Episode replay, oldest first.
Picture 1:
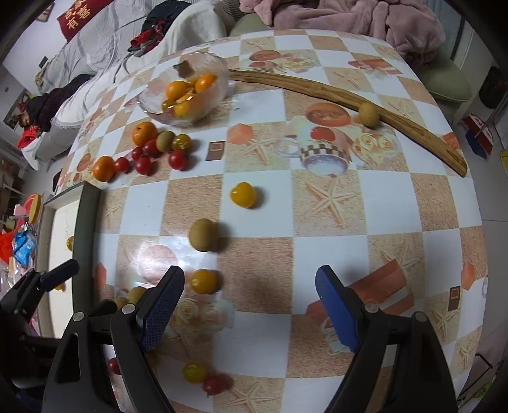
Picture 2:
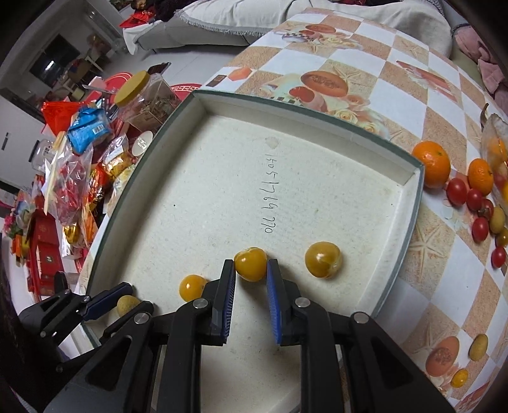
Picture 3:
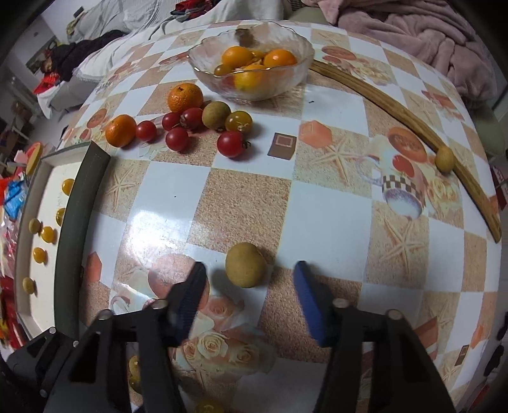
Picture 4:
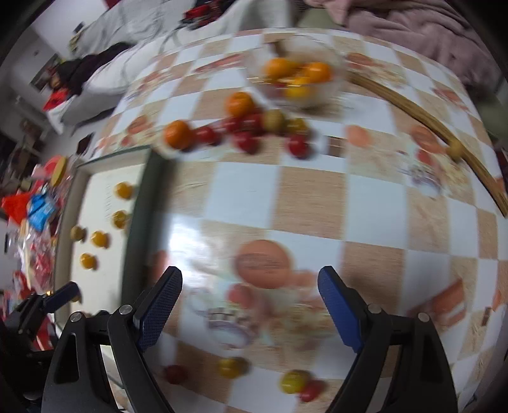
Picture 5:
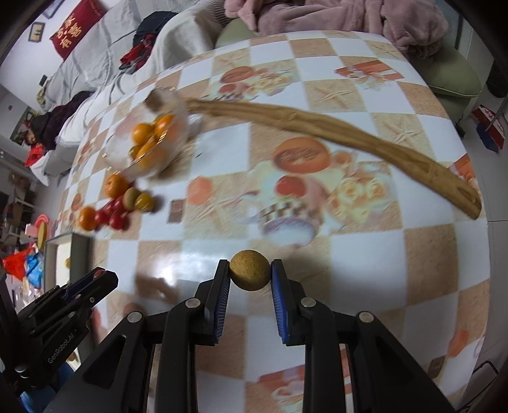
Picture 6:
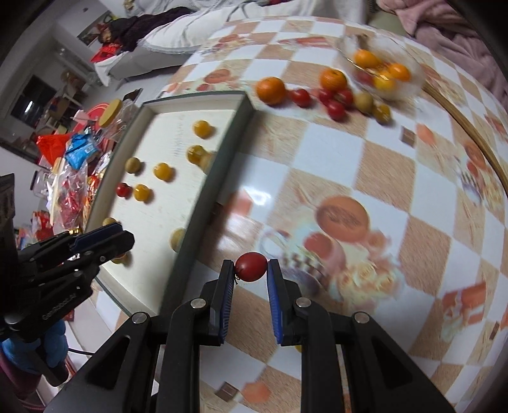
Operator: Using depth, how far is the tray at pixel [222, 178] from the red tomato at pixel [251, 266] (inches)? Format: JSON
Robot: {"result_in": 4.8}
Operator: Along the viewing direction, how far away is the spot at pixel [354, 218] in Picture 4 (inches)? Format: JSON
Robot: {"result_in": 6.1}
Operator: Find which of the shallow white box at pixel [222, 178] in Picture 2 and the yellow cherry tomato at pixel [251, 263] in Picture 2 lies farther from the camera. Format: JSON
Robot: {"result": "shallow white box"}
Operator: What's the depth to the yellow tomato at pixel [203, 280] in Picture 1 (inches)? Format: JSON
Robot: {"result_in": 5.9}
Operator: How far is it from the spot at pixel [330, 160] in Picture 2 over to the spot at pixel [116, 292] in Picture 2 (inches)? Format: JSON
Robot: {"result_in": 8.8}
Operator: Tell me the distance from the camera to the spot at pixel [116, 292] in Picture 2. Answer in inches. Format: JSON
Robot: {"result_in": 5.7}
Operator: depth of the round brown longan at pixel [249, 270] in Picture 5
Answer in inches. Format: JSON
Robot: {"result_in": 4.0}
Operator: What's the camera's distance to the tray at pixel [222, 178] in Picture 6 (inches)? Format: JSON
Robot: {"result_in": 8.1}
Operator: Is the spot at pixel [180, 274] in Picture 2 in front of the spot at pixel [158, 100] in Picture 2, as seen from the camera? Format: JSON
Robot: {"result": true}
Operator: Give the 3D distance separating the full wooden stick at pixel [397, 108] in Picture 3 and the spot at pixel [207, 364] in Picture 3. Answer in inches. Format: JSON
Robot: {"result_in": 11.7}
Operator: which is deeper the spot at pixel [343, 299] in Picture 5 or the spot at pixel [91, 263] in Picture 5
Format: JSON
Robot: {"result": "spot at pixel [91, 263] in Picture 5"}
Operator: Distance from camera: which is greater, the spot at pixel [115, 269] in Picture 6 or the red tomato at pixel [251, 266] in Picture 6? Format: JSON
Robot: {"result": "spot at pixel [115, 269] in Picture 6"}
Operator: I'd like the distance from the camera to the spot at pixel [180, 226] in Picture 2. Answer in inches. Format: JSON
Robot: {"result_in": 6.3}
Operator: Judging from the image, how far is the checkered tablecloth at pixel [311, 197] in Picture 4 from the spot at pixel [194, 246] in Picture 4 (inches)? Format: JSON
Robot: {"result_in": 4.7}
